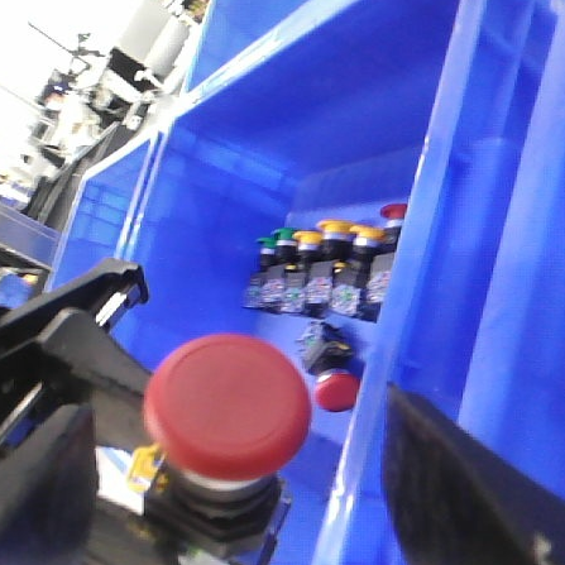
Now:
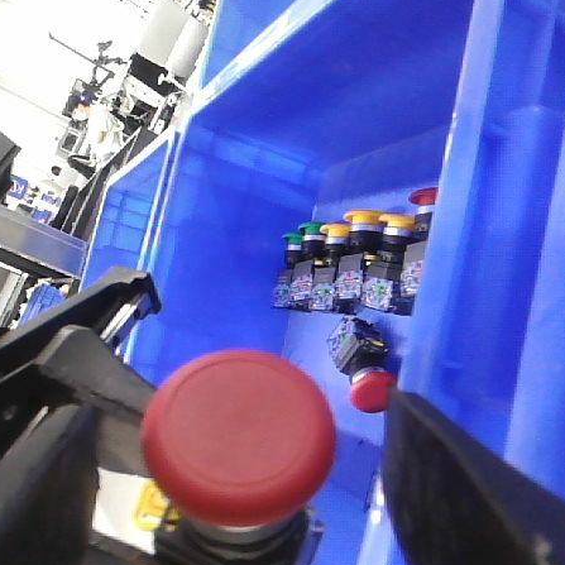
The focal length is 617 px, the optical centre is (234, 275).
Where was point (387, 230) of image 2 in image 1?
[357, 241]
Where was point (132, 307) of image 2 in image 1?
[122, 296]
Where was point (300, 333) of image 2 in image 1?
[269, 333]
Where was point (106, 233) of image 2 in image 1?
[81, 225]
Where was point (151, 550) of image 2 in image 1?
[140, 510]
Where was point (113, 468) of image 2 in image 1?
[104, 442]
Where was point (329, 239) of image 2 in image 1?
[301, 245]
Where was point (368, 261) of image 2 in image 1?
[337, 268]
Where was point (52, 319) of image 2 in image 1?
[51, 301]
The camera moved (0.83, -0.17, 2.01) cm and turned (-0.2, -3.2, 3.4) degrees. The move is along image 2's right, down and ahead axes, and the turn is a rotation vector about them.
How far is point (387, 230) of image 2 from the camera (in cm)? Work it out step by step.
Same point in image 1: (357, 241)
Lens distortion: small
Corrected for the turn = (357, 241) rotated by (0.2, 3.2, -3.4) degrees = (391, 230)
Parallax in x = 391 - 387 = 4 px, too small to triangulate
Depth by eye ≈ 45.2 cm
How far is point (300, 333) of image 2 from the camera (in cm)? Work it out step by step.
Same point in image 1: (269, 333)
Lens distortion: small
Corrected for the turn = (269, 333) rotated by (0.2, 3.2, -3.4) degrees = (307, 328)
Parallax in x = 307 - 300 = 7 px, too small to triangulate
Depth by eye ≈ 59.0 cm
